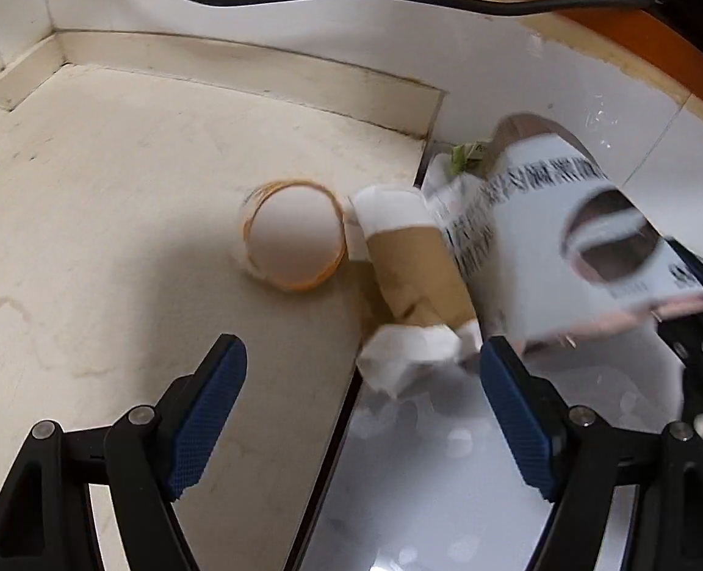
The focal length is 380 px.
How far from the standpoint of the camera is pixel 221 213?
0.197 meters

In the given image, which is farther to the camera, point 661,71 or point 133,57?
point 133,57

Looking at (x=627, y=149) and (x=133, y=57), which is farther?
(x=133, y=57)

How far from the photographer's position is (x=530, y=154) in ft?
0.448

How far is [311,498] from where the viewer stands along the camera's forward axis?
0.138 m

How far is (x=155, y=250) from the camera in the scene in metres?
0.182

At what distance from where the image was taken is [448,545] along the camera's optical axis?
133mm

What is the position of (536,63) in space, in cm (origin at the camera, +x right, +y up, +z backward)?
(10.8, 12.6, -17.2)

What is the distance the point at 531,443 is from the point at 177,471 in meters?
0.077

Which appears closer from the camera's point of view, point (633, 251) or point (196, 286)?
point (633, 251)

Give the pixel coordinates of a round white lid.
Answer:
[294,244]

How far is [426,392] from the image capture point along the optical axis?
0.166 meters

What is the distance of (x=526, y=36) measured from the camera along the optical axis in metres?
0.160

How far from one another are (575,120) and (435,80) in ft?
0.313

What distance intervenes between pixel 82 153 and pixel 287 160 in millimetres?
157

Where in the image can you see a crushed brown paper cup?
(412, 274)

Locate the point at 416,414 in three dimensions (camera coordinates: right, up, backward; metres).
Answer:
(0.028, -0.058, -0.161)

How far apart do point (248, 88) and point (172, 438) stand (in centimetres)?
25.9

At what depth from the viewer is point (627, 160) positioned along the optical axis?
0.198 metres
